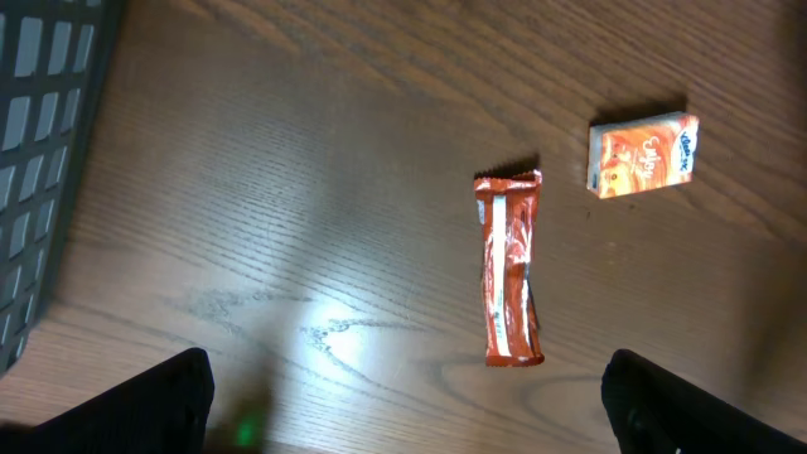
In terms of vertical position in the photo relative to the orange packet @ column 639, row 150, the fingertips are further down.
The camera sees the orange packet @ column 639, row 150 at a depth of 29.6cm.
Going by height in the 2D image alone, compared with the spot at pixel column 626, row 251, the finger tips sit lower.
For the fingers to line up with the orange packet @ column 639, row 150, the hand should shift 17.0cm to the right.
